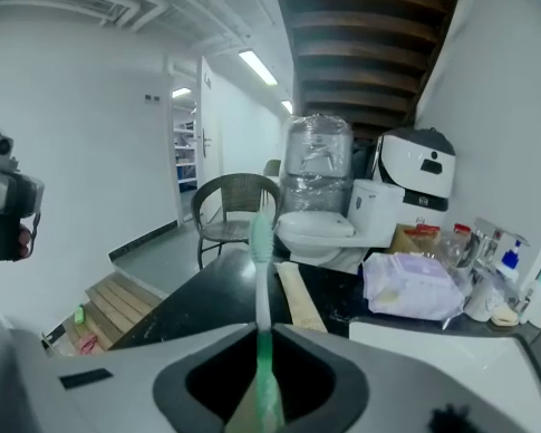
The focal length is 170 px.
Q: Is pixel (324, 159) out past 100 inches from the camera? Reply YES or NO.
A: NO
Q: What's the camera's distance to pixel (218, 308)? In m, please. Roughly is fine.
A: 0.22 meters
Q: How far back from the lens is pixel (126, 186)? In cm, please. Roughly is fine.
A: 133 centimeters
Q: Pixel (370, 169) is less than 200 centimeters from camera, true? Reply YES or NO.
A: YES
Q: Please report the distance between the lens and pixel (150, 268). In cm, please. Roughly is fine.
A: 119 centimeters
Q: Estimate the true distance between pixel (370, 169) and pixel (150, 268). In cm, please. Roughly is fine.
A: 204 centimeters
